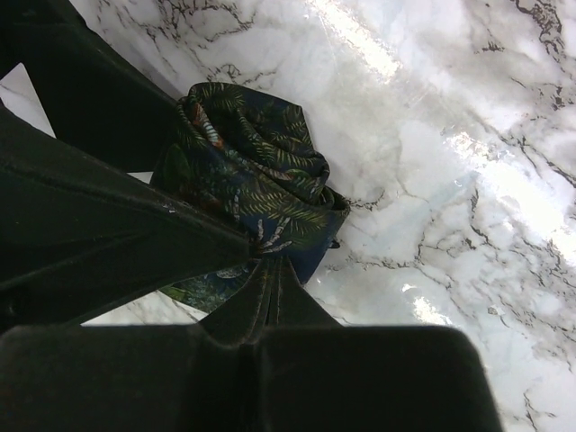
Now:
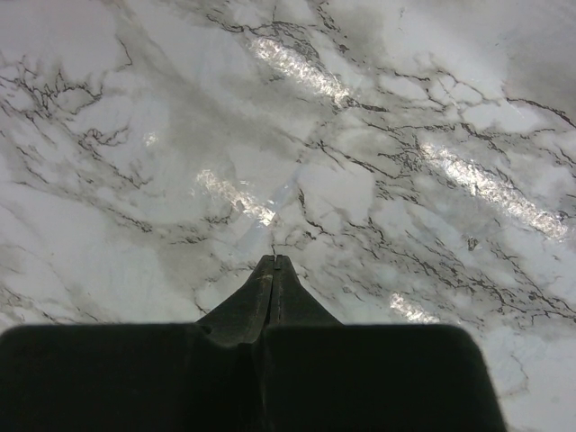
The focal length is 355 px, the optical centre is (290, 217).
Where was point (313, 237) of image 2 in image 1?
[473, 246]
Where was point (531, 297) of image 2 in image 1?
out of view
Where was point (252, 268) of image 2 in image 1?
[385, 265]
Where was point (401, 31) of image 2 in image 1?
out of view
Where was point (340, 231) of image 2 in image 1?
[509, 247]
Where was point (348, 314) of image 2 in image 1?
[483, 336]
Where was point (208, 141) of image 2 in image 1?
[377, 109]
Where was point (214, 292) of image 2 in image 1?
[331, 282]
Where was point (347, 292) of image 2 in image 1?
[492, 313]
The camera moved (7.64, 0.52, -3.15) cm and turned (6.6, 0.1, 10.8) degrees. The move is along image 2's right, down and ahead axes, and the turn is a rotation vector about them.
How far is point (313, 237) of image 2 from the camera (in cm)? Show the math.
Match in image 1: (473, 246)
Lens distortion: small
Without the rotation = (473, 246) rotated by (-6.6, -0.1, -10.8) degrees = (480, 252)
Disparity in x = 480 - 313 = 167 px
Pixels from centre = 480 - 290 = 190 px
Depth = (focal length × move right - pixels from centre × move ahead) / disparity = (355 × 7.64 - 190 × (-3.15)) / 167 = (2712.2 - (-598.5)) / 167 = 3310.7 / 167 = 19.8 cm
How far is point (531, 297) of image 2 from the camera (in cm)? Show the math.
Match in image 1: out of view, so can't triangulate
Depth by eye ≈ 18.1 cm
